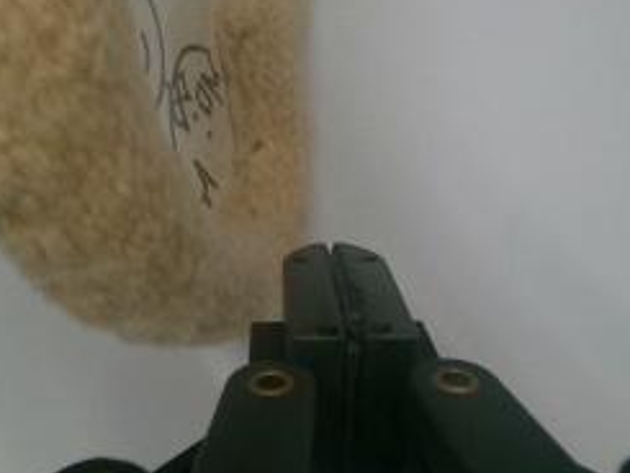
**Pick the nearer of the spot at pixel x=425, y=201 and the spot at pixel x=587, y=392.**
The spot at pixel x=587, y=392

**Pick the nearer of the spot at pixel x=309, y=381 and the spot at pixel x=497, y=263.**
The spot at pixel x=309, y=381

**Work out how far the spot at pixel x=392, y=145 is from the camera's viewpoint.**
19.8 centimeters

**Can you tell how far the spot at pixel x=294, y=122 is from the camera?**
19.6 centimeters

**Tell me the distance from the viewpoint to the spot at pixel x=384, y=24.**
22.2 centimeters

